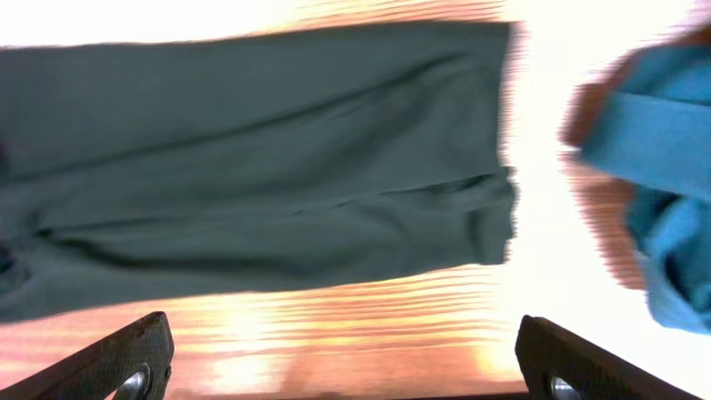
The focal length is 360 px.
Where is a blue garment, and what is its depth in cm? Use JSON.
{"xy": [648, 146], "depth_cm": 21.0}
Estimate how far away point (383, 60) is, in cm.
20.9
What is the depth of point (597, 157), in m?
0.22
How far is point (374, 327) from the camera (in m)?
0.34
